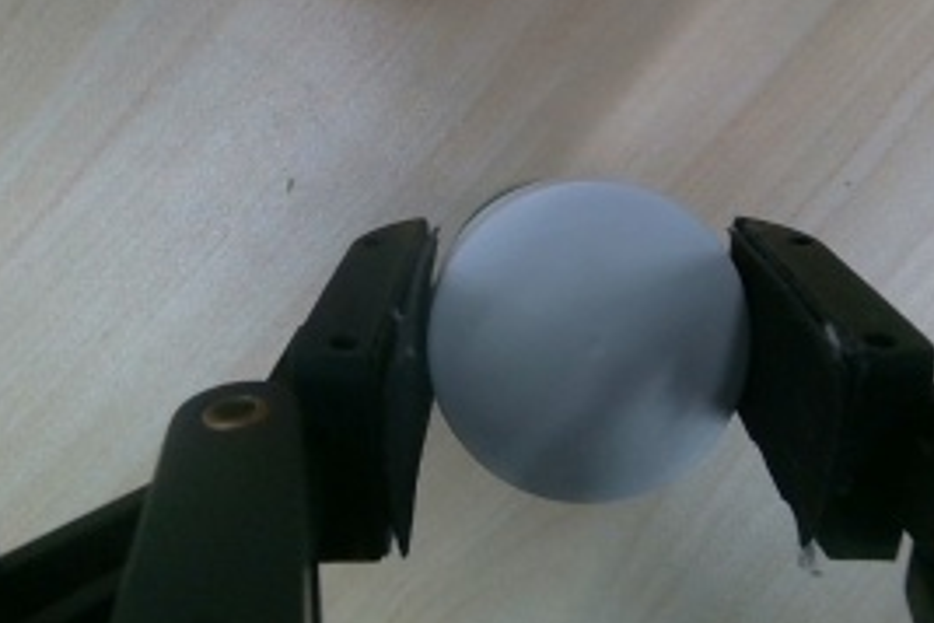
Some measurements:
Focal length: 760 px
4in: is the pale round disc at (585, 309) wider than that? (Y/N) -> N
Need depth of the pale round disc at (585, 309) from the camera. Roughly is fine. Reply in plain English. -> Close to 4in.
